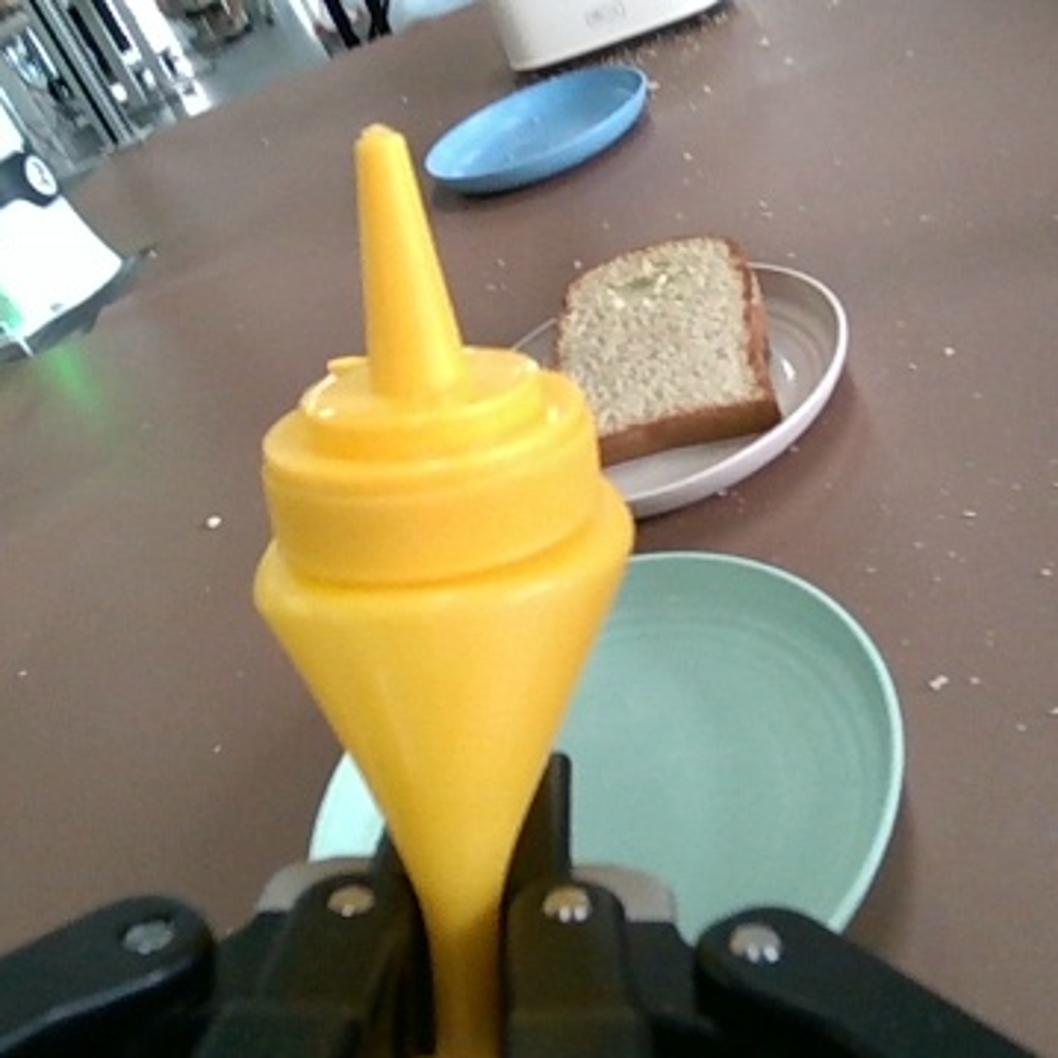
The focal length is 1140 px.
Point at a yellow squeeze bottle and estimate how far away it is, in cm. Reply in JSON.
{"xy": [449, 555], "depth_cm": 11.8}
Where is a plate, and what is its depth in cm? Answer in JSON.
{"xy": [729, 741], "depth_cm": 37.8}
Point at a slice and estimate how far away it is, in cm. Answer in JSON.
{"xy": [664, 343], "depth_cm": 55.8}
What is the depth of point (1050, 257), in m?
0.557
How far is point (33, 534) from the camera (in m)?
0.714
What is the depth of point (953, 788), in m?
0.340
